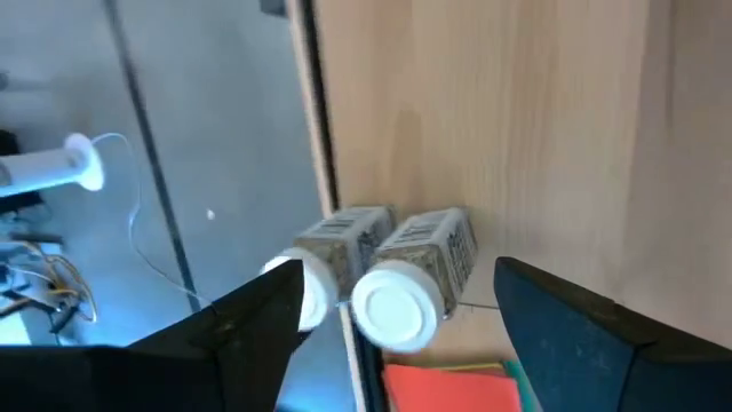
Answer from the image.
Measured from the fingertips, the white-lidded spice jar at column 407, row 291 is 6 centimetres away.
